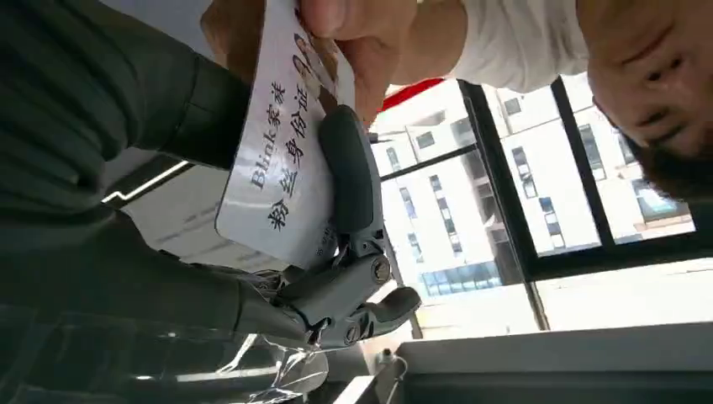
When the point at [110, 187] and the point at [393, 140] are compared by distance to the camera, the closer is the point at [393, 140].
Between the point at [672, 210] and the point at [393, 140], the distance is 2.36 meters.
From the lens, the point at [672, 210] is about 2.60 meters away.
